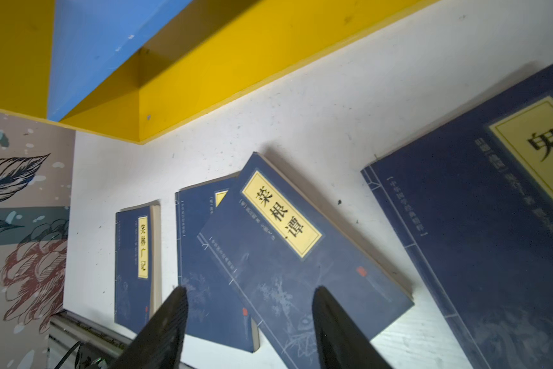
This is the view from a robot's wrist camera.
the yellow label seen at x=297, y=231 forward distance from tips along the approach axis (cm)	10.6
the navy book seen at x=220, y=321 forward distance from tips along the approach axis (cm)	9.9
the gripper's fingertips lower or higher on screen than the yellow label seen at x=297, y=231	lower
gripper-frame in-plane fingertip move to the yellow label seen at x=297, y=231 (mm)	49 to the right and 59 down
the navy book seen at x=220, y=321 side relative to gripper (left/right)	left
